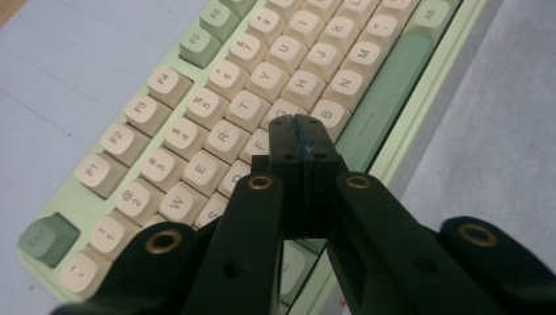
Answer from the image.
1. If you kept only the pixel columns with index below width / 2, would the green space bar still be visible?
no
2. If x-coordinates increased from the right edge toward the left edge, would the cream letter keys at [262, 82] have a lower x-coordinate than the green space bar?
no
